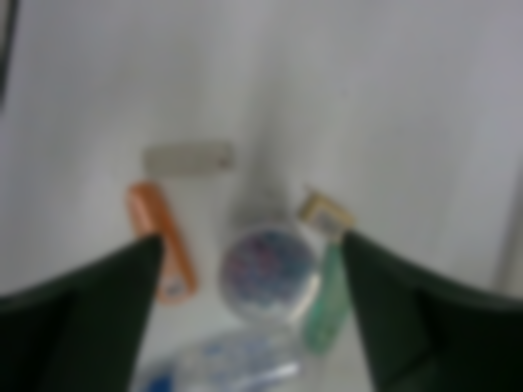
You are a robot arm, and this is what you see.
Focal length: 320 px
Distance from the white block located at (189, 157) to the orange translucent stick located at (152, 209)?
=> about 4.2 centimeters
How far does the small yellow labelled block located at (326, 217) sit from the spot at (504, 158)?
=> about 14.5 centimeters
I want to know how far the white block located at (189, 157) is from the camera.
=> about 20.9 centimeters
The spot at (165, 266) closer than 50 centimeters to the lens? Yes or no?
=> yes
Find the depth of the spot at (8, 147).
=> about 21.0 centimeters
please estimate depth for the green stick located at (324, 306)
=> about 23.1 centimeters
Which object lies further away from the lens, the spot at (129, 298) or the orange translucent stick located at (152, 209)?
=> the orange translucent stick located at (152, 209)
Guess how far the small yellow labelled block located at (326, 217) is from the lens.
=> about 22.0 centimeters
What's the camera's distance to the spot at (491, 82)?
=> about 23.0 centimeters
